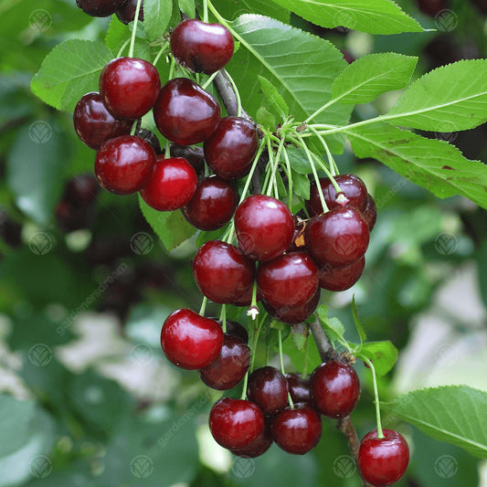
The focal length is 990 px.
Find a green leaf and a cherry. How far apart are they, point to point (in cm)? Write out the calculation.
Green leaf: at (373, 77), depth ≈ 35.0 cm
Cherry: at (185, 111), depth ≈ 31.8 cm
Gap in the image plane ≈ 6.7 cm
Depth gap = 35.0 - 31.8 = 3.2 cm
Total distance = √(gap in the image plane² + depth gap²) = √(6.7² + 3.2²) = 7.4 cm
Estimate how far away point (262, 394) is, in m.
0.35
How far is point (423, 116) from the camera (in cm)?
35.4
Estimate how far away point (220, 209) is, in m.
0.33
